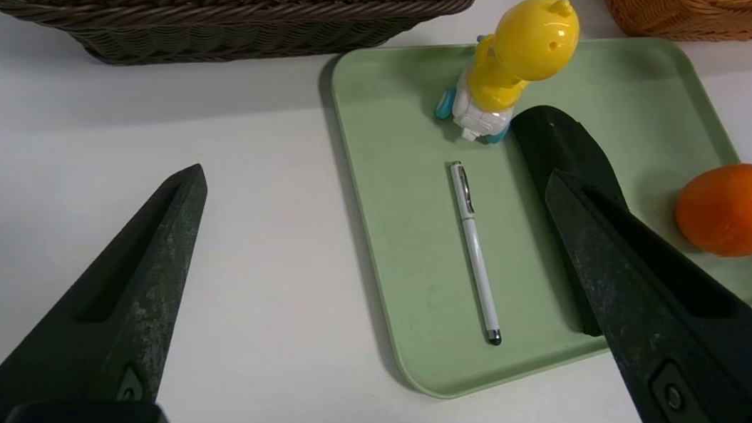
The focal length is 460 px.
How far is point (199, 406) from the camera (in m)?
0.273
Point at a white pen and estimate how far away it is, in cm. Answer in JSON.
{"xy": [458, 176], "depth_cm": 35.8}
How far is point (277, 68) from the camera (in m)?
0.363
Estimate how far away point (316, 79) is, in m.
0.368
